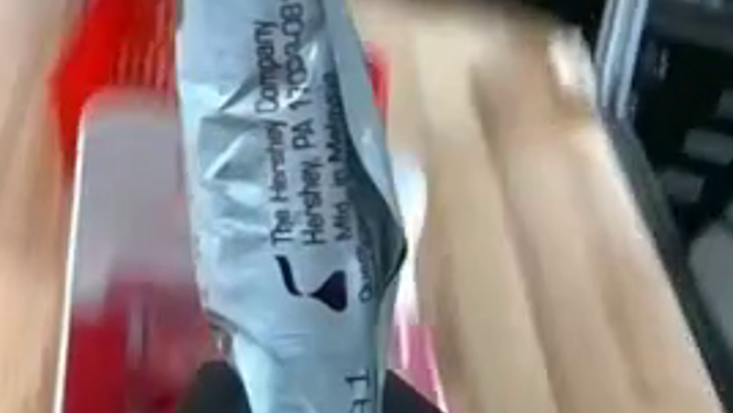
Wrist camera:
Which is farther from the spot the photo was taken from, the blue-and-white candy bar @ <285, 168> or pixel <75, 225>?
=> Pixel <75, 225>.
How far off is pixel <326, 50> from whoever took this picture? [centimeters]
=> 10.4 cm.
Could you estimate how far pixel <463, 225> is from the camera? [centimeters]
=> 49.0 cm.
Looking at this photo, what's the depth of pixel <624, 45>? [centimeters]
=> 64.2 cm.
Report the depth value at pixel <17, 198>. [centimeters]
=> 38.5 cm.
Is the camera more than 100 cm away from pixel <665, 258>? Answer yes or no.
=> No.
